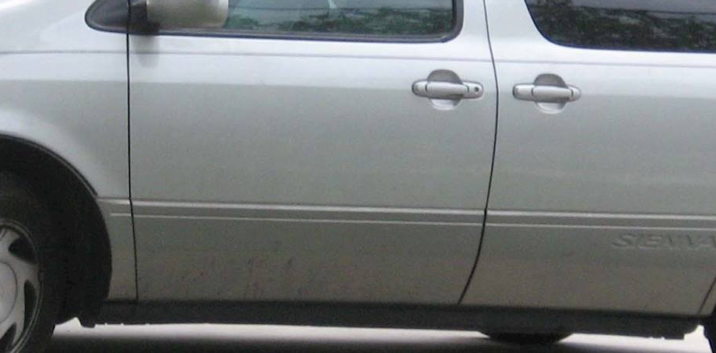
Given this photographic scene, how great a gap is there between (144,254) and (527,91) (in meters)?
1.34

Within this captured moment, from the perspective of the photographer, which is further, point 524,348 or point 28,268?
point 524,348

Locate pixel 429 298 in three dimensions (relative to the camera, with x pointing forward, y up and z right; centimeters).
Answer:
(648, -39, 23)

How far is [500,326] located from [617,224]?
509mm

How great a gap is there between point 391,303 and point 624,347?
239cm

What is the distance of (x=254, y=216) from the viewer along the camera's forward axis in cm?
611

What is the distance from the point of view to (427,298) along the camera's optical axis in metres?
6.48

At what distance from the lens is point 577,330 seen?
267 inches

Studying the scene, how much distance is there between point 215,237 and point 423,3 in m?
1.03

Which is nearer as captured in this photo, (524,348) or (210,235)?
(210,235)

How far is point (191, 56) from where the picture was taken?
6.01 meters

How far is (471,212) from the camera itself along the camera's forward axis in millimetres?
6397

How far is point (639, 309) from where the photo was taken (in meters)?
6.81

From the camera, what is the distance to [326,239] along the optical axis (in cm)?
622

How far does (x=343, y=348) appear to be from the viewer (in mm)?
7929

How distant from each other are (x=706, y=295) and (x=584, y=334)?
136cm

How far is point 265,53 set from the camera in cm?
612

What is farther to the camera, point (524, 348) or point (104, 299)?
point (524, 348)

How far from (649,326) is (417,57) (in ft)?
4.36

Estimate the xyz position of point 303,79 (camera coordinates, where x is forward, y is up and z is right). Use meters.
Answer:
(6.13, 0.30, -0.16)

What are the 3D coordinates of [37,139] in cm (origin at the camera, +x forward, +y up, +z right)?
(577, 11, -92)
